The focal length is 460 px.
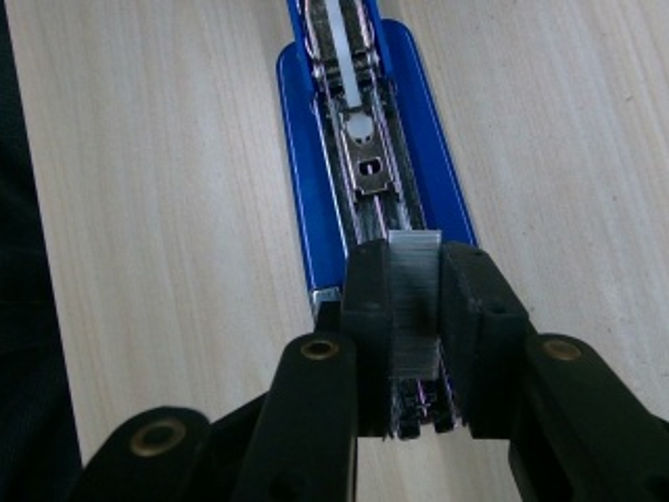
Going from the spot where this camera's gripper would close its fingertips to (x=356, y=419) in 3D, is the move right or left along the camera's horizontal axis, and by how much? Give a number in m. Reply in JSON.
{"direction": "left", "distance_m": 0.016}

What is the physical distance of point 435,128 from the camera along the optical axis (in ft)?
0.487

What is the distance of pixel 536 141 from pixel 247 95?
10.4cm

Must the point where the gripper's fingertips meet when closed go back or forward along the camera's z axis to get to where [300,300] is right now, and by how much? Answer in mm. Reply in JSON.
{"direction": "forward", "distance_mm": 48}

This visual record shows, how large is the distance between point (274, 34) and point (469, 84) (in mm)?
74

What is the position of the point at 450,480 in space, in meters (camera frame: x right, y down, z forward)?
(0.038, 0.075, 0.146)

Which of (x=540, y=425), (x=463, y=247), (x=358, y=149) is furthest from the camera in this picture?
(x=358, y=149)

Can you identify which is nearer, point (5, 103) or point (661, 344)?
point (661, 344)

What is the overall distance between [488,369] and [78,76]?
183mm

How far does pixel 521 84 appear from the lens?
0.506 feet

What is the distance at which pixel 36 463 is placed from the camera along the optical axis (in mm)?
208

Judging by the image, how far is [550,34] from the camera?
0.154 metres

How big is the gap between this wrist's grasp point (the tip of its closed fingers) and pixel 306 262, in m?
0.047

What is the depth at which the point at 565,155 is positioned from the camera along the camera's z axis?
0.492ft

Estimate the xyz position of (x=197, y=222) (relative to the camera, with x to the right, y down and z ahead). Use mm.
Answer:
(-48, -10, 168)

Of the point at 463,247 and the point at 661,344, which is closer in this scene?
the point at 463,247

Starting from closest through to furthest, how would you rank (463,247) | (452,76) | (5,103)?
(463,247) → (452,76) → (5,103)

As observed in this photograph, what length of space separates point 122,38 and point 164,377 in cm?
12.7

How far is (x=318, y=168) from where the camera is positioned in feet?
0.492

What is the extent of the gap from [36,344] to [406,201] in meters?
0.179

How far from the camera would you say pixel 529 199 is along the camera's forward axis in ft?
0.493

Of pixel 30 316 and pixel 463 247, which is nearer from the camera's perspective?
pixel 463 247

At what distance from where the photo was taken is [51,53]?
183 mm

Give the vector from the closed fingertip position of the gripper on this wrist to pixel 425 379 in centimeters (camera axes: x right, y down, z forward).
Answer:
(0.1, 2.2, -1.0)

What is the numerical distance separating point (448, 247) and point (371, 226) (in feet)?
0.130

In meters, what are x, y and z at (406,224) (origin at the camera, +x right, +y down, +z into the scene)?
(0.021, -0.007, 0.129)

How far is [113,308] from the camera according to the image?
0.170 metres
